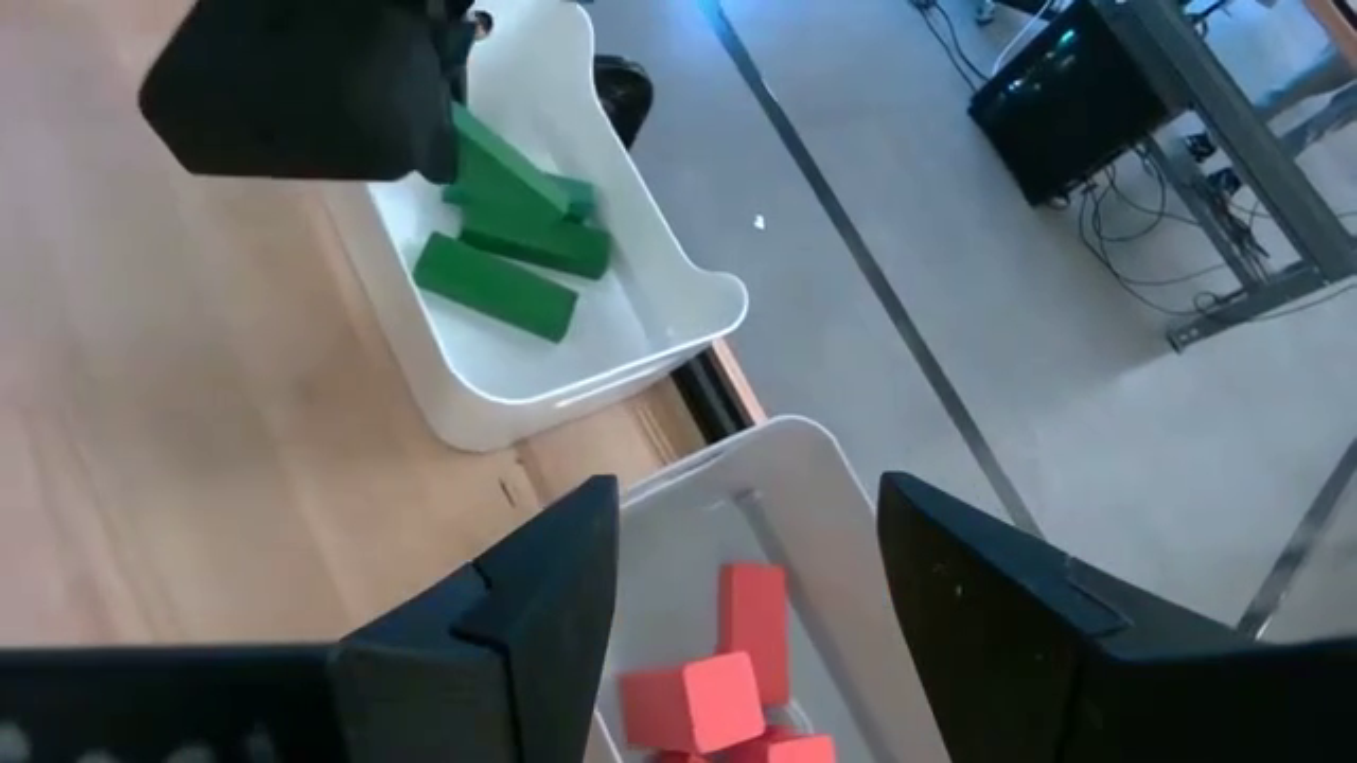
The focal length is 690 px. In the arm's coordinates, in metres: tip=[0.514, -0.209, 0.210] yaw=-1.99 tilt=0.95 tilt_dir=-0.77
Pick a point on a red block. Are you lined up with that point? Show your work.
Red block: pixel (690, 702)
Going straight down, the gripper lands at: (488, 661)
Error right in the picture ≈ 0.060 m
Error up in the picture ≈ -0.017 m
Picture right, in the arm's axes = (cos(yaw), sin(yaw)) = (cos(-1.99), sin(-1.99)) = (-0.407, -0.913)
Picture up, in the arm's axes = (-sin(yaw), cos(yaw)) = (0.913, -0.407)
Move = error right × picture right + error up × picture up = 0.060 × (-0.407, -0.913) + (-0.017) × (0.913, -0.407) = (-0.040, -0.048) m
New position = tip + move = (0.514, -0.209) + (-0.040, -0.048) = (0.474, -0.257) m
Distance to move = √((-0.040)² + (-0.048)²) = 0.062 m
Lined up (within 0.02 m)? 0.062 ≥ 0.02, so no
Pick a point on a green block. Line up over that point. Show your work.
Green block: pixel (463, 274)
Going straight down, the gripper lands at: (488, 661)
Error right in the picture ≈ -0.041 m
Error up in the picture ≈ 0.166 m
Picture right, in the arm's axes = (cos(yaw), sin(yaw)) = (cos(-1.99), sin(-1.99)) = (-0.407, -0.913)
Picture up, in the arm's axes = (-sin(yaw), cos(yaw)) = (0.913, -0.407)
Move = error right × picture right + error up × picture up = -0.041 × (-0.407, -0.913) + 0.166 × (0.913, -0.407) = (0.168, -0.030) m
New position = tip + move = (0.514, -0.209) + (0.168, -0.030) = (0.682, -0.239) m
Distance to move = √(0.168² + (-0.030)²) = 0.171 m
Lined up before the move (within 0.02 m)? 0.171 ≥ 0.02, so no
